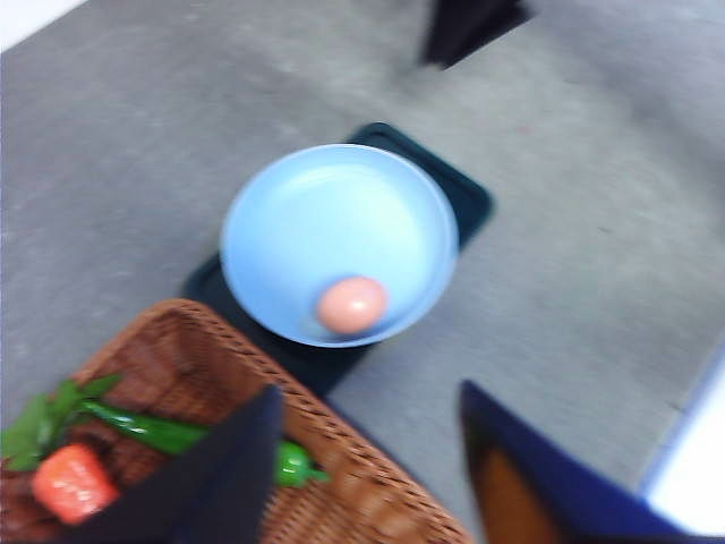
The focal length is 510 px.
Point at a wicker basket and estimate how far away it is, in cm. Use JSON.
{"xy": [187, 367], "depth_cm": 42.1}
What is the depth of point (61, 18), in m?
0.648
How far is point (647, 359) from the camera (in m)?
0.430
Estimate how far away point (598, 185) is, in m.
0.510
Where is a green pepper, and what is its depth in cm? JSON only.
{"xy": [170, 436], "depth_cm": 37.0}
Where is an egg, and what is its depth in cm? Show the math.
Location: (351, 306)
Edge pixels: (317, 305), (385, 305)
Size in pixels = 385 - 317 = 68 px
True size ≈ 5.7 cm
Depth = focal length * true size / size in pixels = 510 * 5.7 / 68 = 42.8 cm
